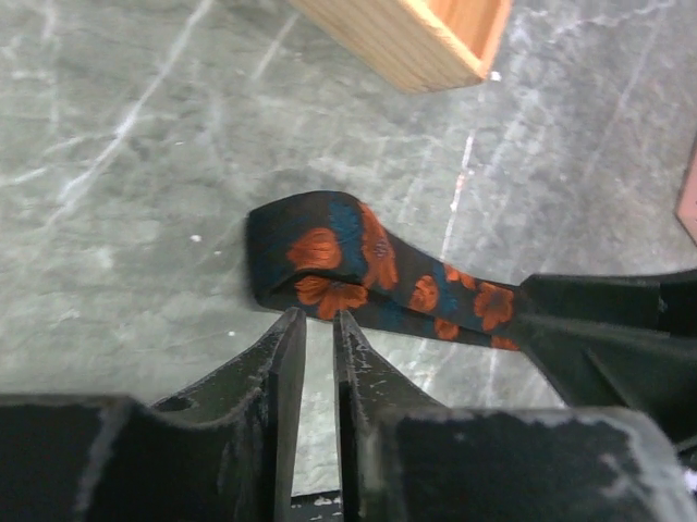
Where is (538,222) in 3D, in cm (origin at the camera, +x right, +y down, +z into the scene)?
(13.8, -2.8, 34.4)

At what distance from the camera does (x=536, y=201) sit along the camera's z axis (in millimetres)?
338

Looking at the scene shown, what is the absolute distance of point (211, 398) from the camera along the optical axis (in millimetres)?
79

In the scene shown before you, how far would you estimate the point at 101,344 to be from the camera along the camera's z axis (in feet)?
0.55

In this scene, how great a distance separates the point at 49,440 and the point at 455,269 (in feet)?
0.85

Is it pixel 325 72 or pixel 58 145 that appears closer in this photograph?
pixel 58 145

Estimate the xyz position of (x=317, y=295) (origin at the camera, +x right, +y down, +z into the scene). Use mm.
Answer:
(-14, 16, 214)

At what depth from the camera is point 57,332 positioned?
6.22 inches

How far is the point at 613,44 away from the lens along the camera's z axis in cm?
37.6

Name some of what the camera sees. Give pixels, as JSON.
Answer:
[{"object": "tie", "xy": [355, 272]}]

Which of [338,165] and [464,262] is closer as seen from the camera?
[338,165]

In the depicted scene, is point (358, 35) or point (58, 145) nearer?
point (58, 145)

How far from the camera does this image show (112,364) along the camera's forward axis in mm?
171

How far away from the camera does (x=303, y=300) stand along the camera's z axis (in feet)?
0.69

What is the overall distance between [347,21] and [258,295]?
0.391 ft

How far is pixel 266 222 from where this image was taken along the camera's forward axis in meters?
0.19

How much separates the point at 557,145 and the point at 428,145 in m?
0.14

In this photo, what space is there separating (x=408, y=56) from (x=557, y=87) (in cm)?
18.0
